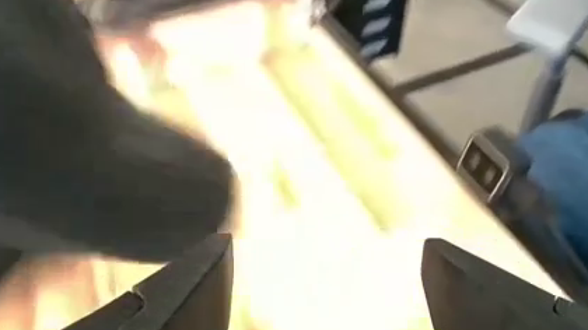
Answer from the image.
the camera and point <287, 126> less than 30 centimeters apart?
No.
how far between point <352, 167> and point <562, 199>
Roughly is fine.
The distance is about 36 centimeters.
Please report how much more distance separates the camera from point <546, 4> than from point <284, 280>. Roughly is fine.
I'd say 37 centimeters.
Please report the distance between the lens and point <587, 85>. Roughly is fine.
It's about 174 centimeters away.
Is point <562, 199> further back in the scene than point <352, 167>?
Yes.
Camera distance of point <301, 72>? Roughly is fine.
It's about 53 centimeters away.
